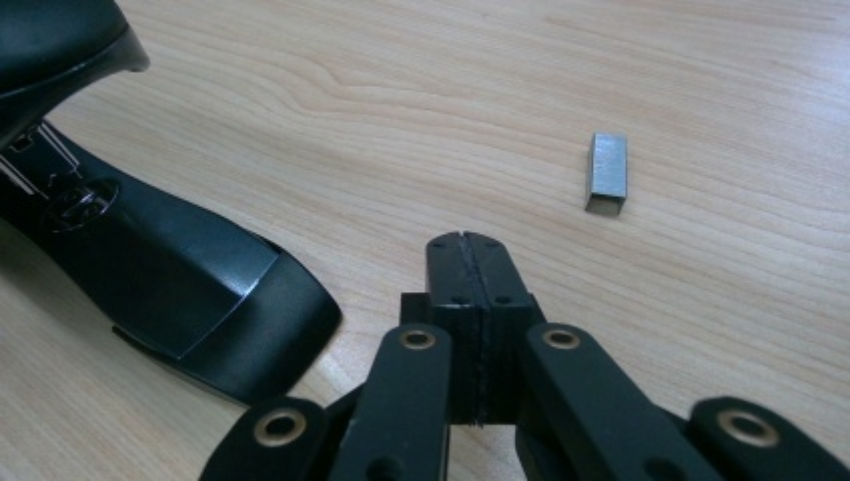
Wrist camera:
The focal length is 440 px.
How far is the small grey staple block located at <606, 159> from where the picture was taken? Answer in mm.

168 millimetres

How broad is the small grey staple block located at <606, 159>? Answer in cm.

1.4 centimetres

